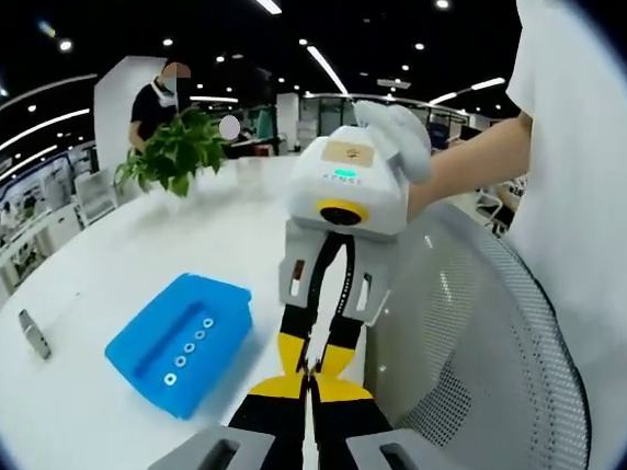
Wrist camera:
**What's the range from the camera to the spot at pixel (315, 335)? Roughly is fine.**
26 cm.

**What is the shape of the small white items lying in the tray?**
Round, like small rings

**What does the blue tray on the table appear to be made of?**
The blue tray appears to be made of plastic.

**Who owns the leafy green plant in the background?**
The photo does not show who owns the plant, so I cannot tell.

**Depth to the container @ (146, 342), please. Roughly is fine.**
20 cm.

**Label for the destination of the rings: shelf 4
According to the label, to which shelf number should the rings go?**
The label states that the rings should go to shelf 4.

